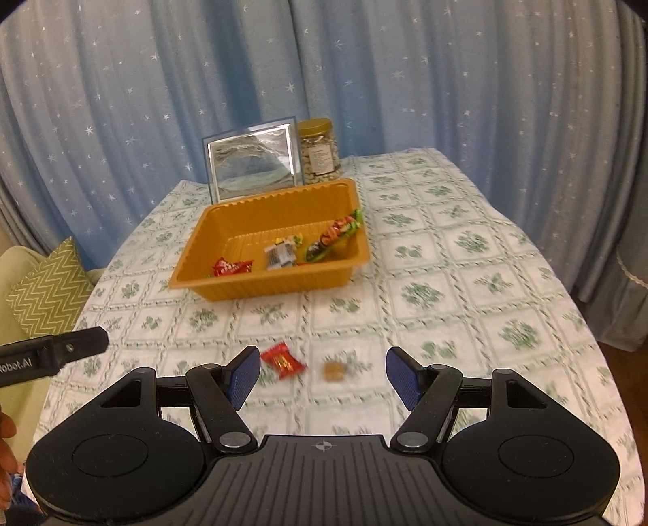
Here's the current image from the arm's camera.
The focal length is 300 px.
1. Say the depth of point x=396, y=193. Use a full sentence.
Point x=396, y=193 has a depth from the camera of 571 millimetres.
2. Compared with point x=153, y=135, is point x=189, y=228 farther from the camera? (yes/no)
no
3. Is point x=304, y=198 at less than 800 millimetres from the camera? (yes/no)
yes
